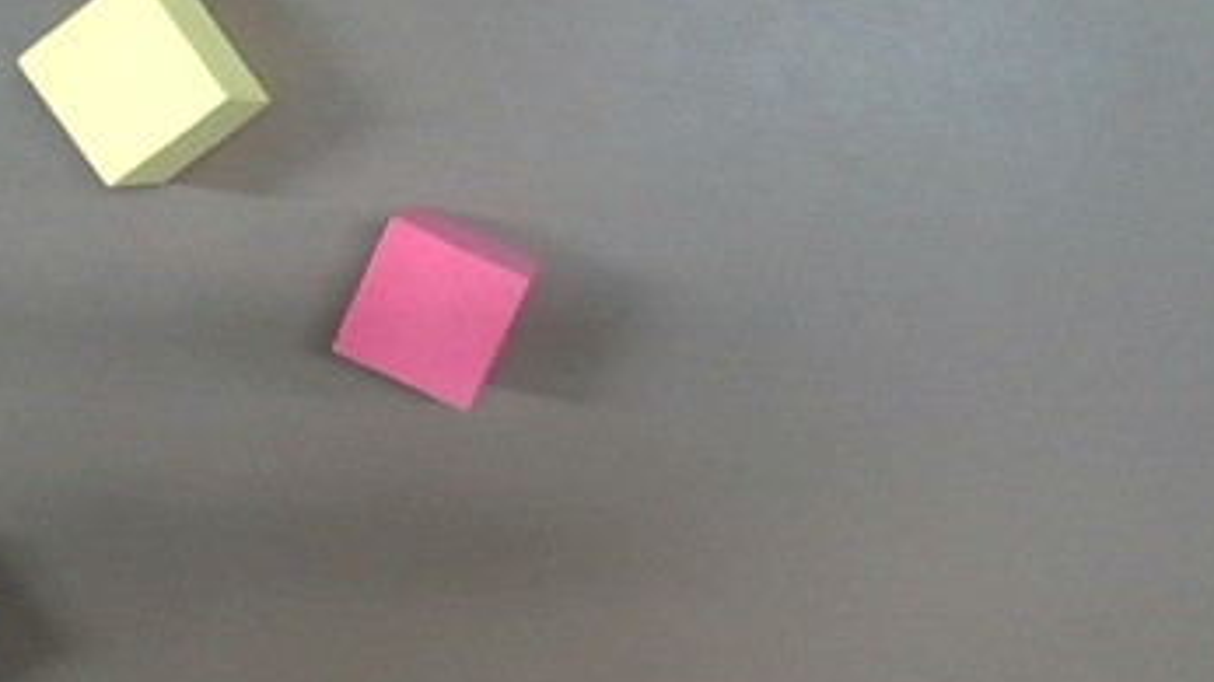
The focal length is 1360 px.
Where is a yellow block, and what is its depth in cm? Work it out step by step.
Position in the image: (138, 71)
Edge pixels: (72, 132), (215, 26)
Apparent span = √((215 − 72)² + (132 − 26)²) = 178 px
True span ≈ 7.1 cm
Depth = focal length × true span / apparent span = 1360 × 7.1 / 178 = 54.2 cm
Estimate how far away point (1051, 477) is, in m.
0.581
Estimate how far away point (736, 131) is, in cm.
56.3
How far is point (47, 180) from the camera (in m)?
0.584
